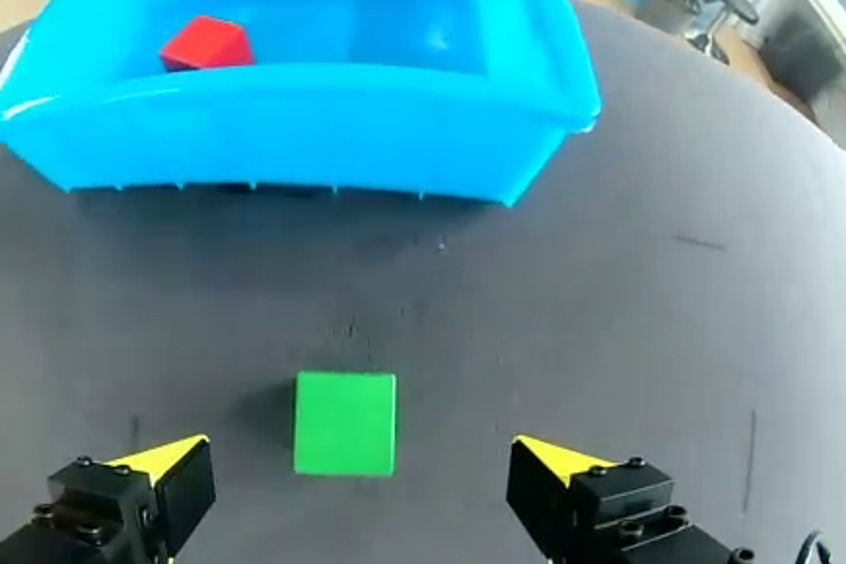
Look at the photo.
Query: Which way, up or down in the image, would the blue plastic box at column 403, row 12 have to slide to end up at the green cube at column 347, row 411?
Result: down
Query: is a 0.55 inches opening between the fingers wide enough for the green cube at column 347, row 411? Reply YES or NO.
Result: NO.
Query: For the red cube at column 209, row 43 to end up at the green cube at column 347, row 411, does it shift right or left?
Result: right
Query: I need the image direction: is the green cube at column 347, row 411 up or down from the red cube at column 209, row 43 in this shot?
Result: down
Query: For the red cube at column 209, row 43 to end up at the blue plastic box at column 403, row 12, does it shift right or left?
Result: right
